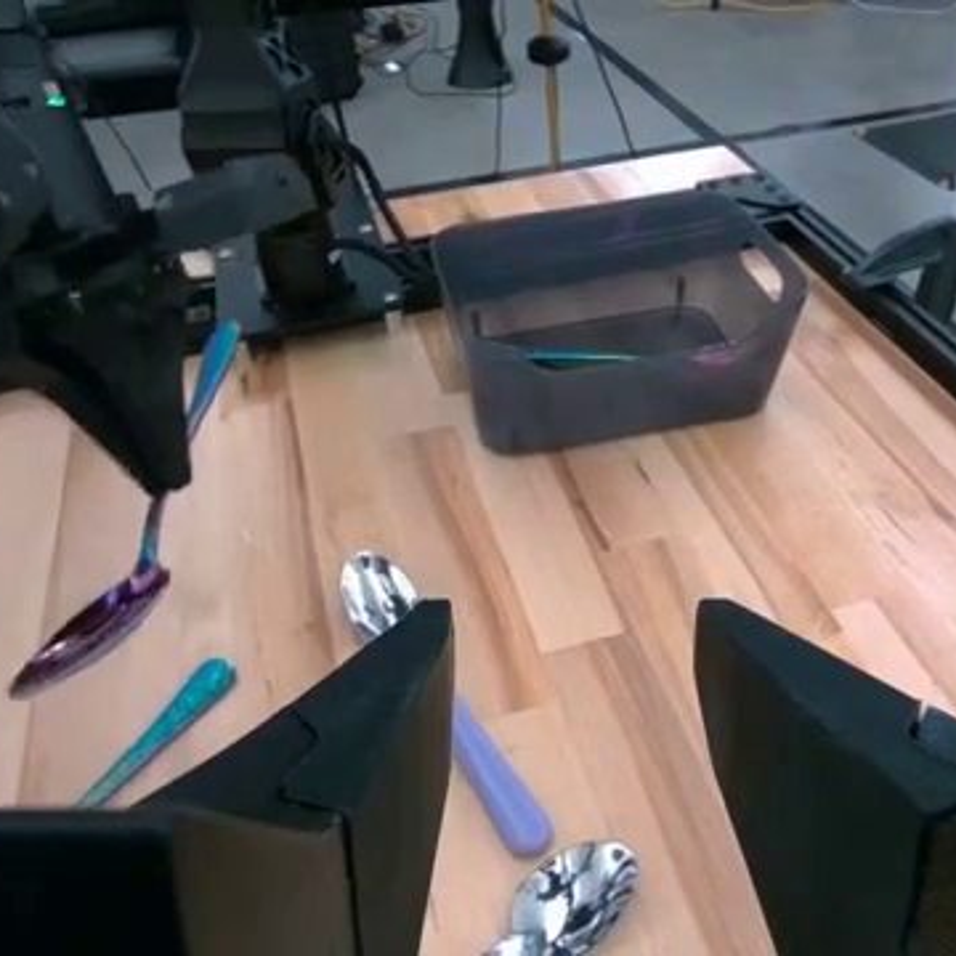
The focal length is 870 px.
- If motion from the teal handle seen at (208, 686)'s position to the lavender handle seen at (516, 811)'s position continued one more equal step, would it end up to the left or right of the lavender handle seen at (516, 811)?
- right
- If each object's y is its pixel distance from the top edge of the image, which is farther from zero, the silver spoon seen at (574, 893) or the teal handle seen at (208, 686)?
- the silver spoon
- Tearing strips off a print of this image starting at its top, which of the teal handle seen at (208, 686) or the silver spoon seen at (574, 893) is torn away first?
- the teal handle
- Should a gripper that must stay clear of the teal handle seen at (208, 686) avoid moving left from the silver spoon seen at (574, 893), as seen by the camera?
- yes
